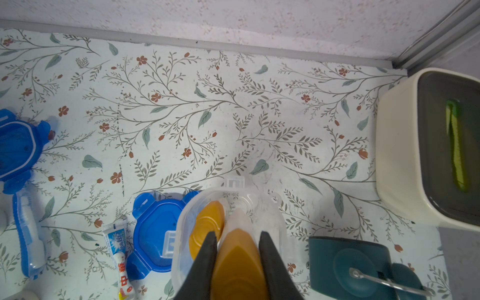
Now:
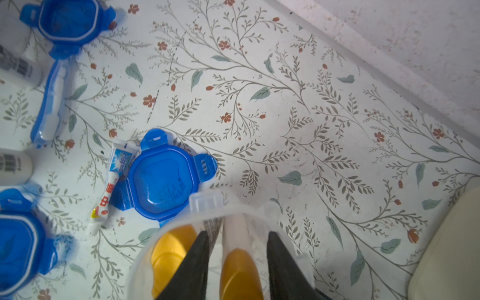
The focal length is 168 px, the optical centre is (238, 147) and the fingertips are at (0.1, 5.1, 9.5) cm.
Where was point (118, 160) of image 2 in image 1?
[115, 241]
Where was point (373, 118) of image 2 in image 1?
[294, 87]
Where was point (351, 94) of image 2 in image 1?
[270, 79]
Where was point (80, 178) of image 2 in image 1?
[88, 279]
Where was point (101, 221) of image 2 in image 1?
[131, 298]
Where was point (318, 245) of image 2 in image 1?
[304, 203]
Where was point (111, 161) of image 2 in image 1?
[110, 246]
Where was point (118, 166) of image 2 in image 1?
[118, 246]
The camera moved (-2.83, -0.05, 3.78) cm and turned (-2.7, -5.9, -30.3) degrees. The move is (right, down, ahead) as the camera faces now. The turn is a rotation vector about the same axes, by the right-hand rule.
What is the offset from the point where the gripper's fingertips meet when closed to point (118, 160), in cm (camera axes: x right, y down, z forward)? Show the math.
Same point in image 1: (115, 241)
Lens distortion: small
With the camera's turn undone = (115, 241) rotated by (2.7, 5.9, 30.3) degrees = (116, 161)
Parallax in x = 116 - 118 = -2 px, too small to triangulate
Estimated depth ≈ 20.0 cm
Right of the camera = (x - centre x) · depth / focal length = (118 - 238) · 20.0 / 168 = -14.3 cm
Down from the camera = (y - centre y) · depth / focal length = (160 - 147) · 20.0 / 168 = 1.5 cm
From the fingertips = (right, down, depth) - fingertips = (-14.3, 1.5, 20.0) - (0.1, 5.1, 9.5) = (-14.4, -3.6, 10.5) cm
Would the fingertips close on that exact spot? no
